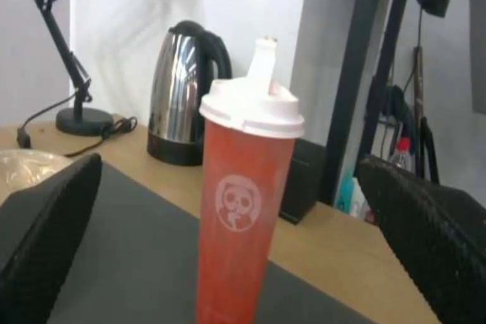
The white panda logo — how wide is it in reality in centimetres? 3.7
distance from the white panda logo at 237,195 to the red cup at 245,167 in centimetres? 2.0
